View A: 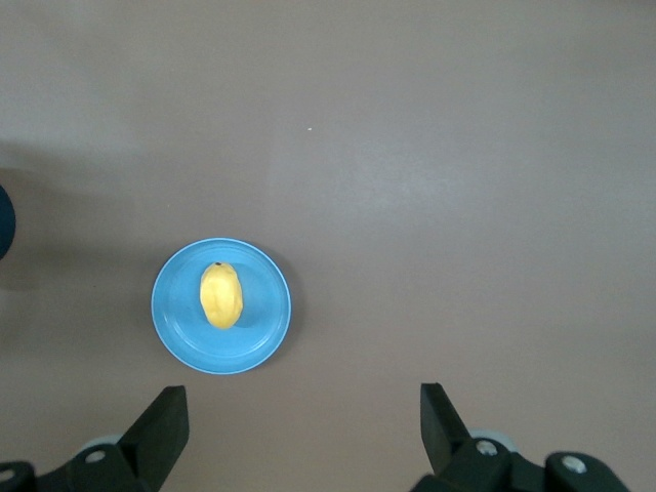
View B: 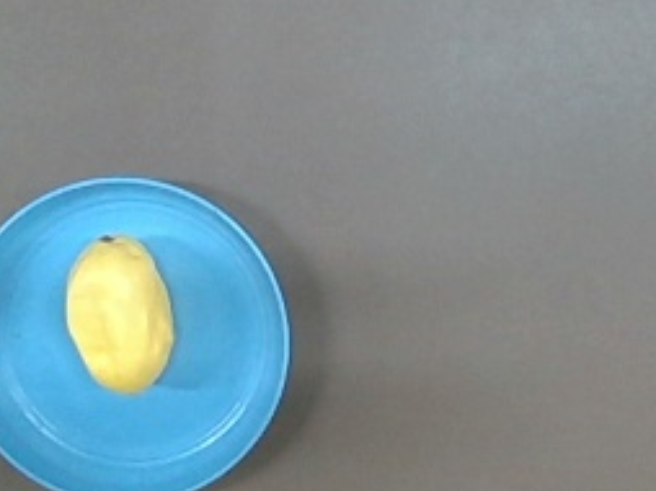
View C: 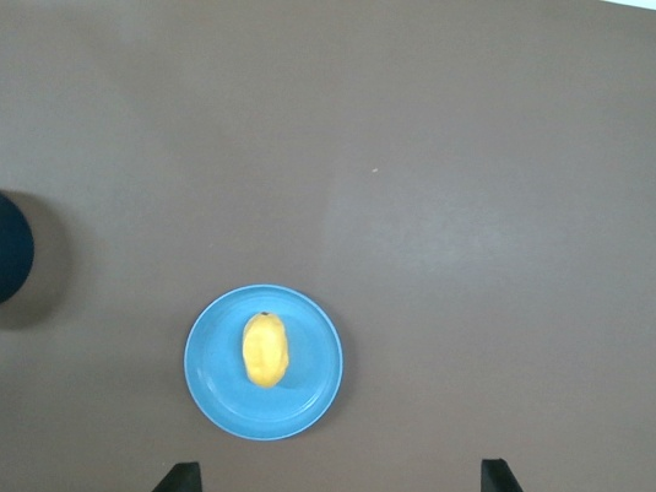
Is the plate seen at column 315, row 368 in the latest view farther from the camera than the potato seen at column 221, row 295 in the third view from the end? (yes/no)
yes
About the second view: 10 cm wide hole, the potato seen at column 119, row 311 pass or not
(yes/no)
yes
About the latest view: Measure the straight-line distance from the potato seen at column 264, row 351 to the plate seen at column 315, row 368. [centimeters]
~8.4 cm
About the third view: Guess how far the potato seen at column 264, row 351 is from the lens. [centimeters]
~55.5 cm
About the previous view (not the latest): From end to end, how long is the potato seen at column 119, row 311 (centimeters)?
~8.3 cm
